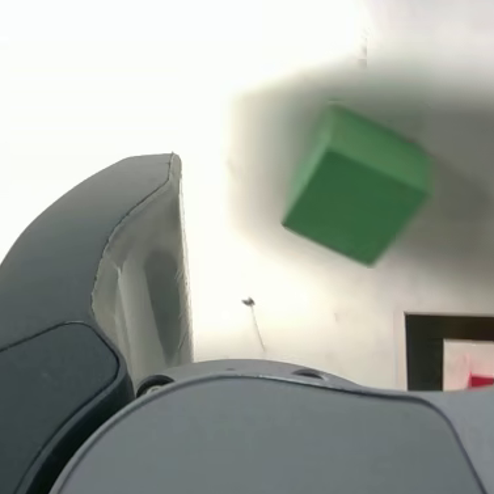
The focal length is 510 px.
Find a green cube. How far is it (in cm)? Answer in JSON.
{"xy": [363, 180], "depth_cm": 18.3}
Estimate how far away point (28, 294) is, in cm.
8.0
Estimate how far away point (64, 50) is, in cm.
23.7
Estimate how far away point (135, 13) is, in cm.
21.7
